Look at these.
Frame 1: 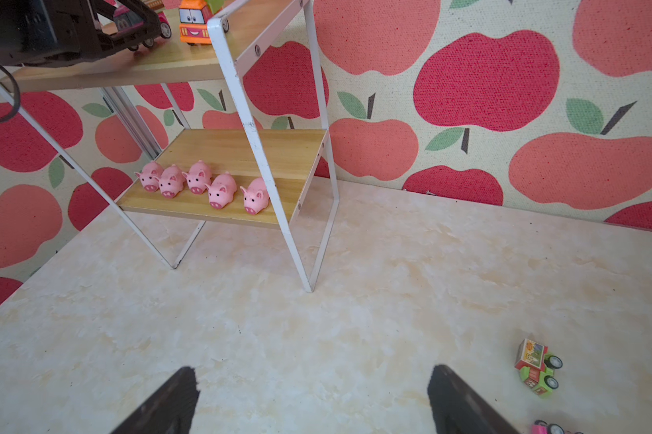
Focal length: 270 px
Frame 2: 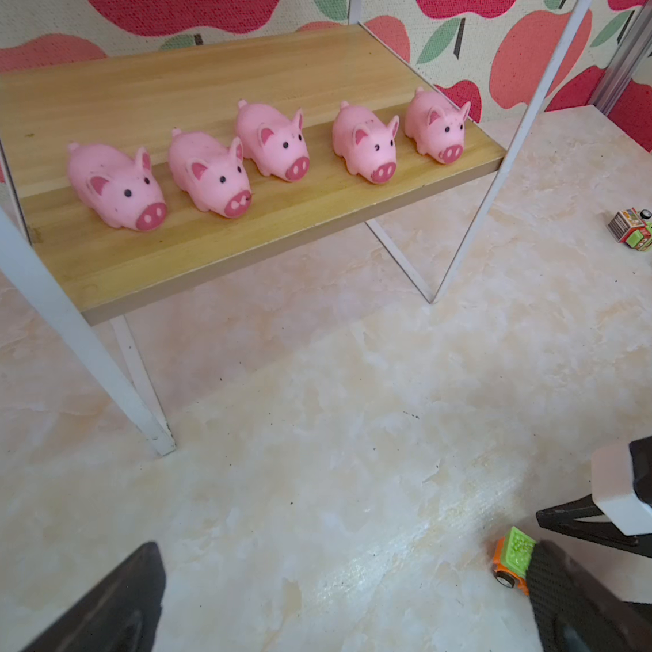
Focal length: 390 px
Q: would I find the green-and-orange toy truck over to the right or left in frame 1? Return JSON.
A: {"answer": "right"}
